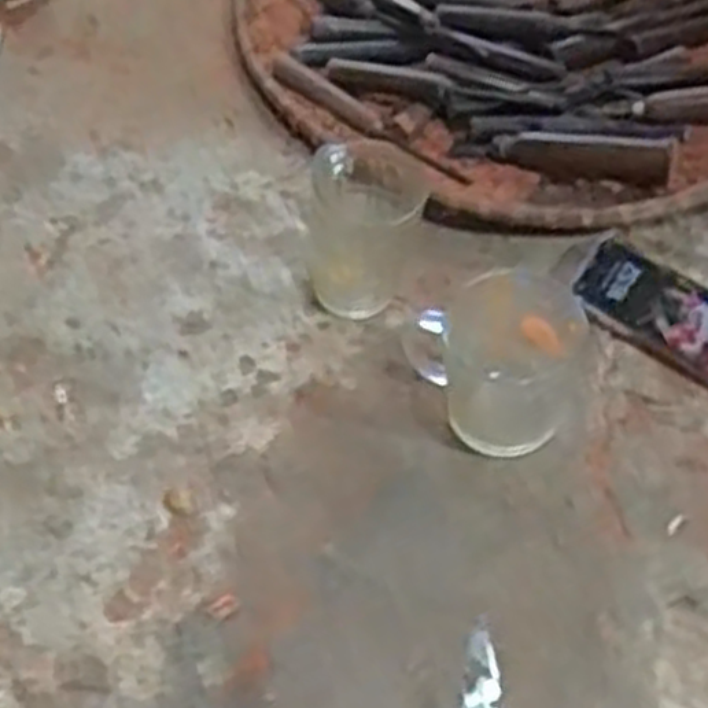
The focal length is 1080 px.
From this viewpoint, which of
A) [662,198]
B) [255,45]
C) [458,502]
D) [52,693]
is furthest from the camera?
[255,45]

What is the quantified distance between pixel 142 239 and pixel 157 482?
0.205 metres

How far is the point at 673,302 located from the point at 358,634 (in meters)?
0.329

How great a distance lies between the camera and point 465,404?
734 mm

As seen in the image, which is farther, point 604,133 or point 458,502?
point 604,133

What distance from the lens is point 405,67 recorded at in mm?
889

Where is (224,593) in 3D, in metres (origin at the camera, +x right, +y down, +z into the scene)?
(-0.082, 0.151, 0.674)

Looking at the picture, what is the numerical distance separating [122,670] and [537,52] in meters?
0.575

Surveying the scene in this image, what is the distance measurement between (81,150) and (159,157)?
0.063 meters

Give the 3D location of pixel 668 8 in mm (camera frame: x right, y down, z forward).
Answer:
(253, -282, 929)

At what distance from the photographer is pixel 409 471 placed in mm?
737

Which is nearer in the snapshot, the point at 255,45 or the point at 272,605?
the point at 272,605

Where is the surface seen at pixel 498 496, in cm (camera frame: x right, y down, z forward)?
(9.3, 9.4, 72.9)

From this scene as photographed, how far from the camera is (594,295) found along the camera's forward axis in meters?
0.794

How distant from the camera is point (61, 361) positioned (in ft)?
2.448

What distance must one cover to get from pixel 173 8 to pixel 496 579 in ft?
1.874

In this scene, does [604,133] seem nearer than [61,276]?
No

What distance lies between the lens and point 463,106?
878mm

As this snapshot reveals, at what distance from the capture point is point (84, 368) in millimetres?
748

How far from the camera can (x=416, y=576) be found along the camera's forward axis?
0.694m

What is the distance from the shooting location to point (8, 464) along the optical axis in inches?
27.63

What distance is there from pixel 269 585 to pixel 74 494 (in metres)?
0.141

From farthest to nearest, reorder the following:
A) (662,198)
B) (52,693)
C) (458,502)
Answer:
(662,198) → (458,502) → (52,693)
